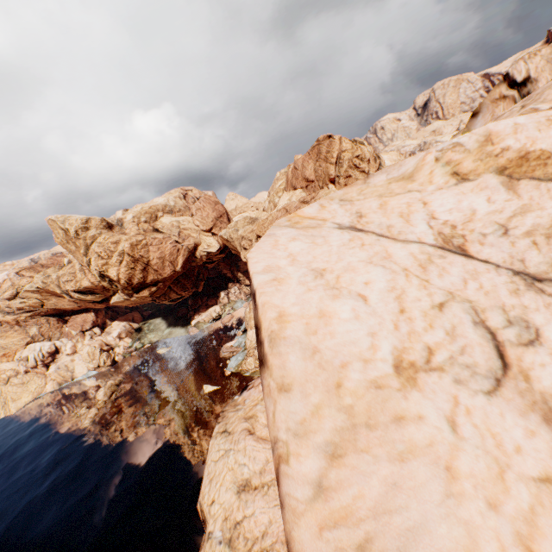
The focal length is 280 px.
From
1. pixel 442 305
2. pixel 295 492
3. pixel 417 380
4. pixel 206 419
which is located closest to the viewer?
pixel 295 492

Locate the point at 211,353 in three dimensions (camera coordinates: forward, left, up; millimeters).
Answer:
(68750, 16006, -19229)

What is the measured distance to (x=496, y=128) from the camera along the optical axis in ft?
24.7

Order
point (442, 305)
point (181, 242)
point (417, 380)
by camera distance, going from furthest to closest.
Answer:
point (181, 242) → point (442, 305) → point (417, 380)

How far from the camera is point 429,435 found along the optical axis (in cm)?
390

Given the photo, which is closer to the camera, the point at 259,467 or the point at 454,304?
the point at 454,304

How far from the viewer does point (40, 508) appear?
4012 cm

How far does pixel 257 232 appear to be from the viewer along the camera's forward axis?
62062 mm

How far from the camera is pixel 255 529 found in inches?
547

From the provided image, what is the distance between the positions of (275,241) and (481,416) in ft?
17.3

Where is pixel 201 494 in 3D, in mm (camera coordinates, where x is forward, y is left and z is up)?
(17047, 4608, -13504)

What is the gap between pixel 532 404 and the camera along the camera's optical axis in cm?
446

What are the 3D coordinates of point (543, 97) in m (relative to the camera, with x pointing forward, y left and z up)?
(9.24, -8.97, 5.96)

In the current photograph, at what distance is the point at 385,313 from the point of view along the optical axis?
530 cm

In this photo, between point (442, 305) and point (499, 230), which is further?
point (499, 230)

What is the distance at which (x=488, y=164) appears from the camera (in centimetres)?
761

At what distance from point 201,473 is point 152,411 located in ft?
74.0

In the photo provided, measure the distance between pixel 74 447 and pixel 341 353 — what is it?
68.0 m

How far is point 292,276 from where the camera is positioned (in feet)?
19.5

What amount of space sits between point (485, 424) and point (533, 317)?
275 centimetres

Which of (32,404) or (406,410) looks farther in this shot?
(32,404)

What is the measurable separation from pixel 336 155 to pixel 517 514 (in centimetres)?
6774

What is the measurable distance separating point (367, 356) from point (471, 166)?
671cm
